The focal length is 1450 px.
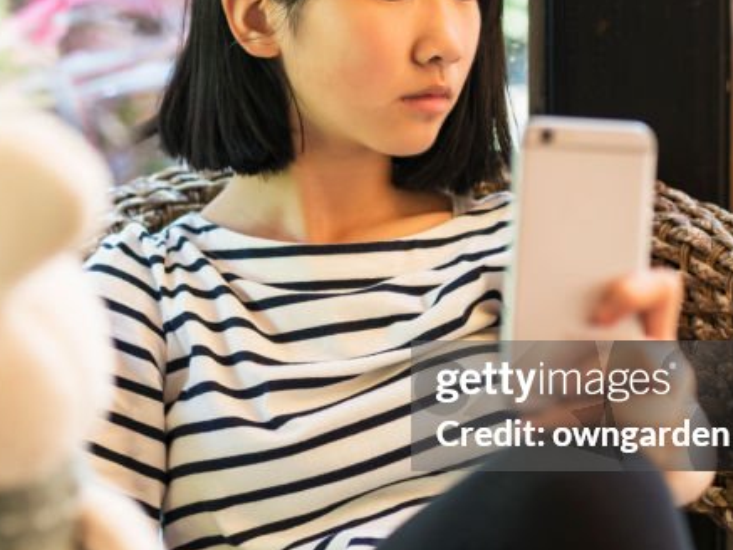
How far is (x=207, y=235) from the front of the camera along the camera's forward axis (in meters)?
1.29

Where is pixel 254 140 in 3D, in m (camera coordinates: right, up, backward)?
(-0.10, 0.12, -1.27)

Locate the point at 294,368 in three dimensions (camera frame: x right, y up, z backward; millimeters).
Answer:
(-60, -77, -1197)

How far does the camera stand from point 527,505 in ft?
2.74

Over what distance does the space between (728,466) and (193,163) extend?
1.77 feet

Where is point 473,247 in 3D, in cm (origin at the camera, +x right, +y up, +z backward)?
(9, 2, -125)

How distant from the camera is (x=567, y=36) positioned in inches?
55.4

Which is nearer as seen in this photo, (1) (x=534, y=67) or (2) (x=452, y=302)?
(2) (x=452, y=302)

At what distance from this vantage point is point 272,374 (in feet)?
3.92

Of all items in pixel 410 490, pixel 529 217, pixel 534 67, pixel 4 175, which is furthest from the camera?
pixel 534 67

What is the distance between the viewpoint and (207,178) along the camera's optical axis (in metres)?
1.40

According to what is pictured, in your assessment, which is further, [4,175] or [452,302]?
[452,302]

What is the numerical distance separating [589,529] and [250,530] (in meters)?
0.42

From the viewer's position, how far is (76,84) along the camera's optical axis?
1.56m

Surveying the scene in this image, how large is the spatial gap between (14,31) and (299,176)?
1.52ft

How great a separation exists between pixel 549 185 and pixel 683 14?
56cm

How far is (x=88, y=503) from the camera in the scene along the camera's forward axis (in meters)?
0.69

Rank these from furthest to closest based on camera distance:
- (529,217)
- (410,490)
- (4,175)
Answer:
(410,490) > (529,217) > (4,175)

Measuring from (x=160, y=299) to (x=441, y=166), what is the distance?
27cm

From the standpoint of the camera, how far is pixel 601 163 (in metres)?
0.87

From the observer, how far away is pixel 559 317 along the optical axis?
0.93 metres

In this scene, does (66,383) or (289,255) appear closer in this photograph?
(66,383)

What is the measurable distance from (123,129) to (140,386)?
1.47 feet
